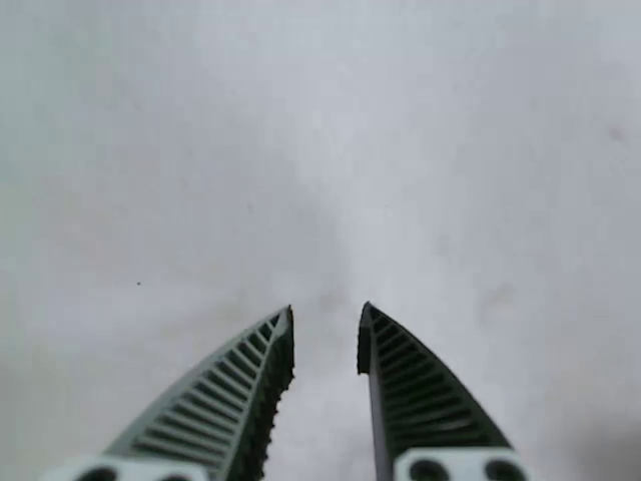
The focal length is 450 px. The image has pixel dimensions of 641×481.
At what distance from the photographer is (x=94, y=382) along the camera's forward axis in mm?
132

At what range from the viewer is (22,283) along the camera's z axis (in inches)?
5.01

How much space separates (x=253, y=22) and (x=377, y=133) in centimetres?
4.5

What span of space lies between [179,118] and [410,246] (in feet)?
0.244

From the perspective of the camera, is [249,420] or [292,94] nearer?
[249,420]

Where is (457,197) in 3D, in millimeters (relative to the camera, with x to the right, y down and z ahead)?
(40, -13, 132)

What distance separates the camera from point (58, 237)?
0.414 feet

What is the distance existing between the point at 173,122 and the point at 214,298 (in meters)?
0.050

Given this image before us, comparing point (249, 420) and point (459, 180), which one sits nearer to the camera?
point (249, 420)

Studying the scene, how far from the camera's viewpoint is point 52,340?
130 mm

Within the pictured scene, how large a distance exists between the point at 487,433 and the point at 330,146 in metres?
0.083

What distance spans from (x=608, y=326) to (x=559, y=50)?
0.274 ft

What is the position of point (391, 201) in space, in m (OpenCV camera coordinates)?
(0.021, -0.012, 0.131)

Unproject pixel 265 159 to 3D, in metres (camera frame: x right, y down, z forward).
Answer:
(-0.015, -0.023, 0.127)

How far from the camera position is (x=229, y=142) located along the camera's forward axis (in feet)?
0.414

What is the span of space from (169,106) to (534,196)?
0.351ft

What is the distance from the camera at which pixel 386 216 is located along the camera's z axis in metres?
0.131

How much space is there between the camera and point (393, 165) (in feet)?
0.425

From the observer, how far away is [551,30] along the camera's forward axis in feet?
0.422

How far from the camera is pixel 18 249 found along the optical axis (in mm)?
126
